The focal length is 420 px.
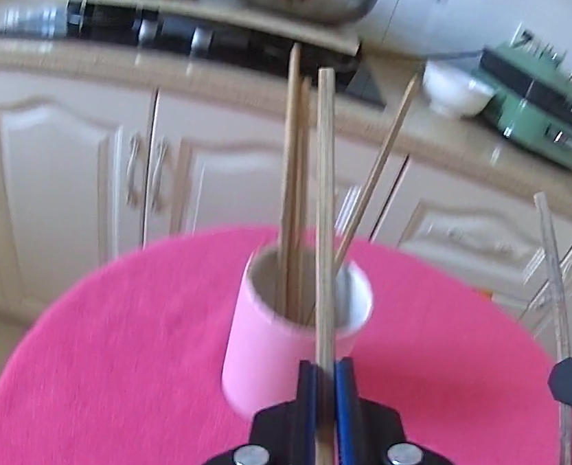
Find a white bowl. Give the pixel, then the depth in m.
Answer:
(454, 96), 0.718 m

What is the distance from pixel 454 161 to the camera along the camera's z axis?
61.1cm

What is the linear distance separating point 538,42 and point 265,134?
34.94 inches

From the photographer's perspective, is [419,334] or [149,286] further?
[419,334]

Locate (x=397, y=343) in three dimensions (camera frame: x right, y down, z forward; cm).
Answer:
(10.2, 10.1, 36.9)

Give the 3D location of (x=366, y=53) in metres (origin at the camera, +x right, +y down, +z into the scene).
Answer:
(0.199, -0.466, 1.012)

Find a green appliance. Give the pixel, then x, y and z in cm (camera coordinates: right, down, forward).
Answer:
(543, 109), at (47.8, -24.4, 66.9)

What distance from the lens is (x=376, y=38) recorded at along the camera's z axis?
101.7 cm

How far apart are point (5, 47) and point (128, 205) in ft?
1.236

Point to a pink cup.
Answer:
(275, 349)

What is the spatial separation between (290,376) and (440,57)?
104.6 cm

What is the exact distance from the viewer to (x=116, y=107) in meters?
0.608

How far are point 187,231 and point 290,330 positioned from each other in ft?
1.834

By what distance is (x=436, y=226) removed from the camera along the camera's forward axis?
2.262 ft

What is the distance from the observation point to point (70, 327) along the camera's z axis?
11.59 inches

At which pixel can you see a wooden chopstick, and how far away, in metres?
(325, 218), 0.135 metres

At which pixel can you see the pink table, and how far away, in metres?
[110,391], 0.262 metres

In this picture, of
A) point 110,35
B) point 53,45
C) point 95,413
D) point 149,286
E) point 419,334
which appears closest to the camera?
point 95,413

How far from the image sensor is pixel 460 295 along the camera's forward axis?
0.452 m

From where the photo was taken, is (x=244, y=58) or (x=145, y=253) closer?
(x=145, y=253)

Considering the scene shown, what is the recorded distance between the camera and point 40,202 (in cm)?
73.1

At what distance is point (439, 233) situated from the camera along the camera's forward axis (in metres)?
0.700
